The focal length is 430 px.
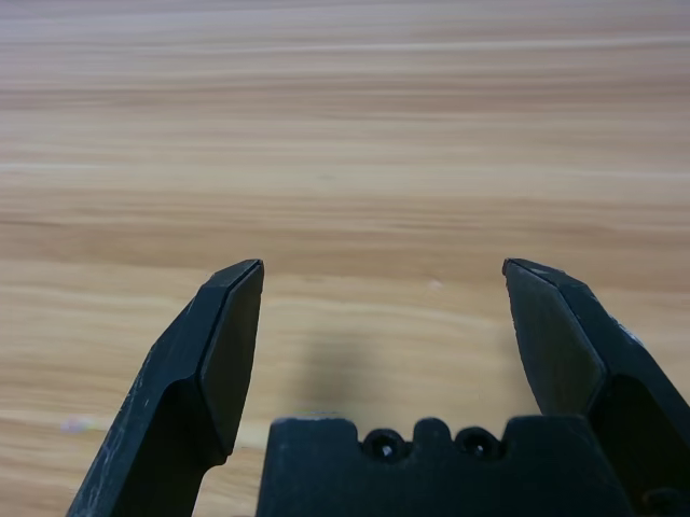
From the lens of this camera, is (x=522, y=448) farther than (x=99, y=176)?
No

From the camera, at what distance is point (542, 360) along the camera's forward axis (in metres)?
0.101

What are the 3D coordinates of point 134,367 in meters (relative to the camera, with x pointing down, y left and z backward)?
(0.043, 0.079, -0.163)

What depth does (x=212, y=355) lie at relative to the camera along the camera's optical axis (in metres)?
0.084

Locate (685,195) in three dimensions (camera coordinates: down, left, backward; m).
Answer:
(-0.033, -0.183, -0.220)

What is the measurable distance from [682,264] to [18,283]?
30.8 centimetres

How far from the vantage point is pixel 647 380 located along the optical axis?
74mm

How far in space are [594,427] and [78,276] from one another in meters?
0.217

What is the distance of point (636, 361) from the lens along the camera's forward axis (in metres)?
0.078

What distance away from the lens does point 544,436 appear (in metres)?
0.060

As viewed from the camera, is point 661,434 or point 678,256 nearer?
point 661,434

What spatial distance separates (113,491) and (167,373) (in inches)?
0.84

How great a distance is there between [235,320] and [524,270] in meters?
0.076

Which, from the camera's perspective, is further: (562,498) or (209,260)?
(209,260)

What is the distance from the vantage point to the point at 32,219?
0.244m

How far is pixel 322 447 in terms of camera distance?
0.060 m

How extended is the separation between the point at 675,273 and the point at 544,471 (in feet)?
0.569

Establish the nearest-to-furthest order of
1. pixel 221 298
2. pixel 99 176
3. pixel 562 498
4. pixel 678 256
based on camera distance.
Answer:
pixel 562 498
pixel 221 298
pixel 678 256
pixel 99 176

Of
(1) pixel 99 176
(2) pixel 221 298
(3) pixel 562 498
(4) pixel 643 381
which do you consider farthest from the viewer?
(1) pixel 99 176

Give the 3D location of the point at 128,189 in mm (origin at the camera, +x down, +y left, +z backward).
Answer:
(-43, 130, -261)

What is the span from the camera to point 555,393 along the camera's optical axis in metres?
0.094

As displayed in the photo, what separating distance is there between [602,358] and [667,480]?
0.069ft

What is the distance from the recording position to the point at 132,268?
206mm
